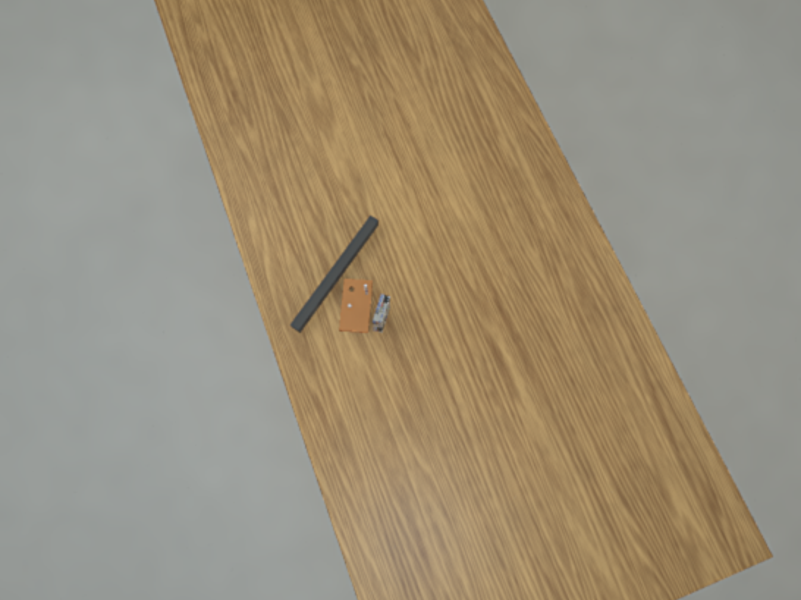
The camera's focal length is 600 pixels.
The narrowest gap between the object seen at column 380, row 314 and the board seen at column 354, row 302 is 0.009 m.
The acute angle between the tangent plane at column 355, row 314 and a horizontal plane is 1 degree.
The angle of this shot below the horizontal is 75 degrees.
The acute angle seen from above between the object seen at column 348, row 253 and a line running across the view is 56 degrees.
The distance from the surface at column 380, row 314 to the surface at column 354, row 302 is 0.094 m.
